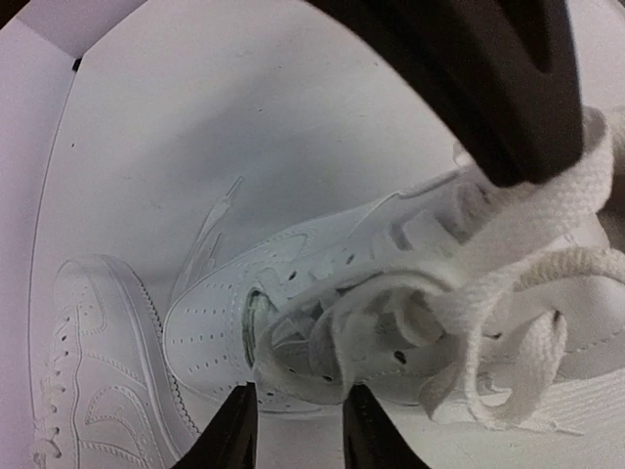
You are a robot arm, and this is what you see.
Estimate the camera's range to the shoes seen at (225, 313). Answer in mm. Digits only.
128
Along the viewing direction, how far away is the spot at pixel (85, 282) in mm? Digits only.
201
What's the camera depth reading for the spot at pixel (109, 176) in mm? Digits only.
309
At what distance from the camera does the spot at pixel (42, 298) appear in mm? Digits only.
328
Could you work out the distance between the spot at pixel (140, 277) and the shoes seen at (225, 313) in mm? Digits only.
157
